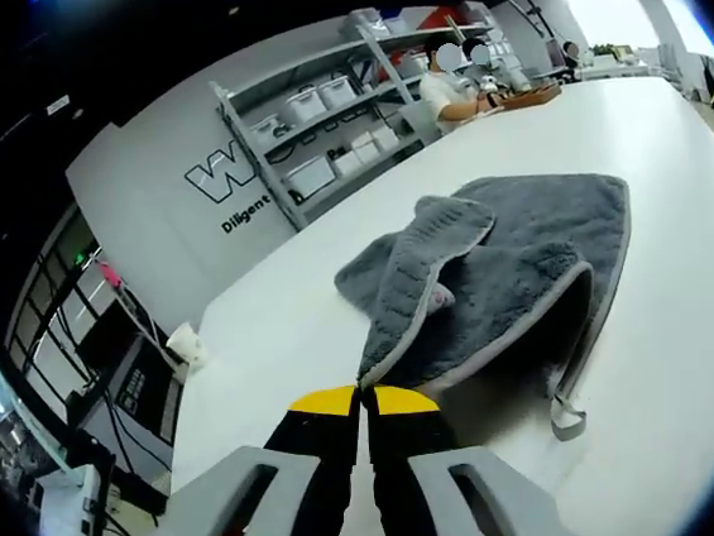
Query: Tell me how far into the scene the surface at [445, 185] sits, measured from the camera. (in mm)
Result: The surface at [445, 185] sits about 568 mm away.
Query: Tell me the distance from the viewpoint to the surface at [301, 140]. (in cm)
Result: Close to 248.7 cm.
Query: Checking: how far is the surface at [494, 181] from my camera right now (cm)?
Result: Looks like 42.7 cm.
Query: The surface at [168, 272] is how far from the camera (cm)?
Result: The camera is 207.8 cm from the surface at [168, 272].
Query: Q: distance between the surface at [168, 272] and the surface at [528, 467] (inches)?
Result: Estimated: 107.6 in.
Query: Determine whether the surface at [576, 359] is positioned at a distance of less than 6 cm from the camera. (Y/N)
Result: N.
